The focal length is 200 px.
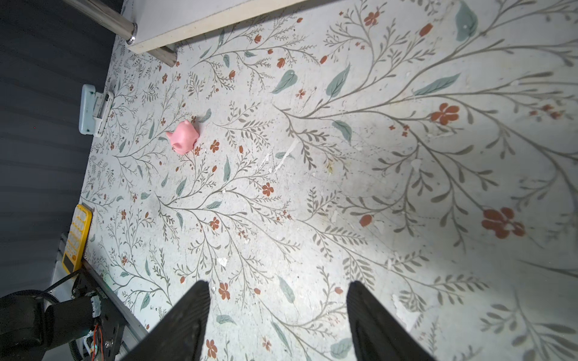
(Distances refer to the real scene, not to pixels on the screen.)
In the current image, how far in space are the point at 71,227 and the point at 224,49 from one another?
0.536 metres

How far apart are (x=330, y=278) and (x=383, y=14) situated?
224 mm

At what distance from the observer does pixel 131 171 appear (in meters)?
0.387

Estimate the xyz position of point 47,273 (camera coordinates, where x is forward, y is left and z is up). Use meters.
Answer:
(0.543, 0.623, -0.245)

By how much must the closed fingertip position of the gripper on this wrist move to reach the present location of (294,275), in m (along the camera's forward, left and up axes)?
(0.099, -0.016, -0.038)

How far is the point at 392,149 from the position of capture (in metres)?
0.164

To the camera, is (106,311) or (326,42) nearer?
(326,42)

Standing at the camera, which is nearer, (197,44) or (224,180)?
(224,180)

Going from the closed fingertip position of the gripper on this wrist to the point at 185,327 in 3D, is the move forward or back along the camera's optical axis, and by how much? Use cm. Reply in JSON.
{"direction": "back", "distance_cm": 2.3}

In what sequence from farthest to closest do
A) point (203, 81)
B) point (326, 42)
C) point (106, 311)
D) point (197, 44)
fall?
point (106, 311) > point (197, 44) > point (203, 81) > point (326, 42)

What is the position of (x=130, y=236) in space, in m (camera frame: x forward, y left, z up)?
(0.360, 0.264, -0.101)

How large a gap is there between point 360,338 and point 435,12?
0.219 m

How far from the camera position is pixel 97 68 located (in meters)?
0.564

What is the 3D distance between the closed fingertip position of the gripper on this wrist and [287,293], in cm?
11.5

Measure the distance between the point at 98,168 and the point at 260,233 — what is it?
480 mm

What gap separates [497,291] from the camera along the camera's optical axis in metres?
0.124

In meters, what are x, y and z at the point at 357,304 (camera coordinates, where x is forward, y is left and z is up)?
(0.083, -0.032, -0.049)

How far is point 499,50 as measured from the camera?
138 mm

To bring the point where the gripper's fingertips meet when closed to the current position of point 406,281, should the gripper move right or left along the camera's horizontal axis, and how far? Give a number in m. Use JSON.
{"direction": "right", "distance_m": 0.095}

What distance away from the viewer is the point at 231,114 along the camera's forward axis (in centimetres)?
26.5

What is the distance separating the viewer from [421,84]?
15.9cm

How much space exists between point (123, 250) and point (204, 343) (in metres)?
0.237

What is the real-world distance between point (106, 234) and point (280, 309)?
41.1cm

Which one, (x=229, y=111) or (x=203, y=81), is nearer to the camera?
(x=229, y=111)

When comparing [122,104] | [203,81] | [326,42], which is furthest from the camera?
[122,104]

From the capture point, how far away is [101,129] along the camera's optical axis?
0.480 m

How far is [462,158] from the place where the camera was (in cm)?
14.1
